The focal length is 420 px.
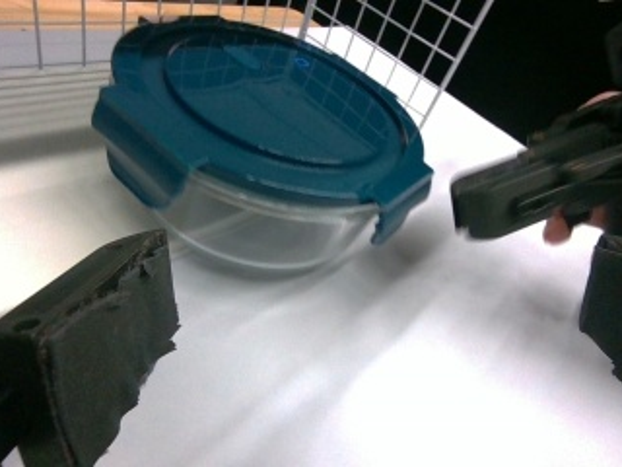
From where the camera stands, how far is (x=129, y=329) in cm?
7.3

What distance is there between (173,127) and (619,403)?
28.9 centimetres

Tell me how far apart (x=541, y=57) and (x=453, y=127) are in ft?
1.12

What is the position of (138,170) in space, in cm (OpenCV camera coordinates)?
(-6.9, -2.5, 17.2)

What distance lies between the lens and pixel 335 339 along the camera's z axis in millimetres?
212

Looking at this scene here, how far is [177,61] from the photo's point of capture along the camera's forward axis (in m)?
0.21

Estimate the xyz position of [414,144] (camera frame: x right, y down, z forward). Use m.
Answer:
(0.056, -0.048, 0.225)

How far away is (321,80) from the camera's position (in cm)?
24.3

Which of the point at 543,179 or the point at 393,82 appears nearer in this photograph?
the point at 543,179

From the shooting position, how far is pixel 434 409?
20.1 cm

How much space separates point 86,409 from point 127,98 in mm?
145

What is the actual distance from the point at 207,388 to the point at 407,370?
0.10m

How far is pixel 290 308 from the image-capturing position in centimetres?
21.7

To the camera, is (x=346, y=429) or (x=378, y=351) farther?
(x=378, y=351)

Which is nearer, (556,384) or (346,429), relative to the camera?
(346,429)

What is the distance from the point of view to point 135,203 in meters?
0.22

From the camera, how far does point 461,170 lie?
39.1 cm
